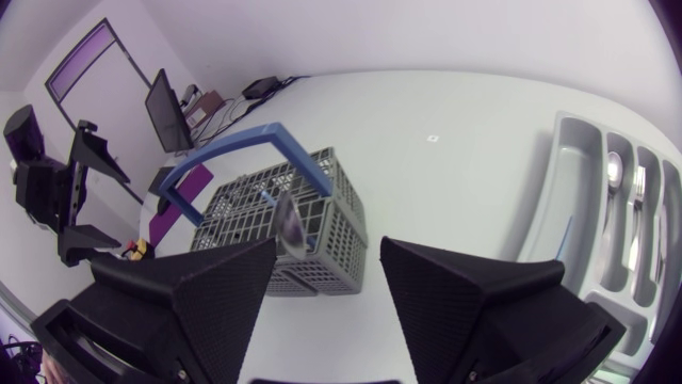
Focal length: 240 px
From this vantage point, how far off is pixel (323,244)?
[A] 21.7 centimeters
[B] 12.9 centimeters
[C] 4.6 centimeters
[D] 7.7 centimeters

[A] 21.7 centimeters

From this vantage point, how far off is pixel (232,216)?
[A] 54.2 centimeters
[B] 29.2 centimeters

[B] 29.2 centimeters

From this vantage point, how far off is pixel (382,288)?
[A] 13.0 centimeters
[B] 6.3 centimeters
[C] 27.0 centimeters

[C] 27.0 centimeters

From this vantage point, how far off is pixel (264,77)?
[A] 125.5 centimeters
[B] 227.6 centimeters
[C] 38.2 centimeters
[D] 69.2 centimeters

[A] 125.5 centimeters

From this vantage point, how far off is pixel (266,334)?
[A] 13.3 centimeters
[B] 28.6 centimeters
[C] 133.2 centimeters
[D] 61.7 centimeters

[B] 28.6 centimeters

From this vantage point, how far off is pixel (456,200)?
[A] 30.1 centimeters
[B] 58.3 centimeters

[A] 30.1 centimeters

